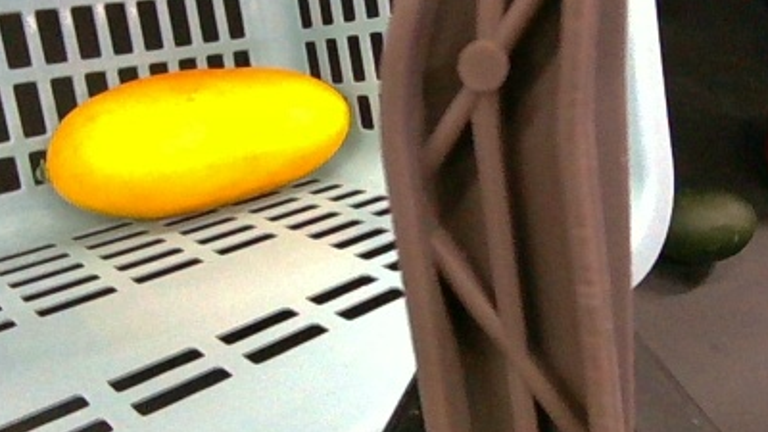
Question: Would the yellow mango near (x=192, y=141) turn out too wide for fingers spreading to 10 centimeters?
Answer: no

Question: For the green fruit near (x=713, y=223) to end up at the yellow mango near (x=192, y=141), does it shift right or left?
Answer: left

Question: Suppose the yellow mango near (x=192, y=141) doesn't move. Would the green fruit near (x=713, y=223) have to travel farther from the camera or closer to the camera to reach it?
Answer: closer

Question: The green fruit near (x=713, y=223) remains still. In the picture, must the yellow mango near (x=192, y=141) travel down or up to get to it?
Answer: down

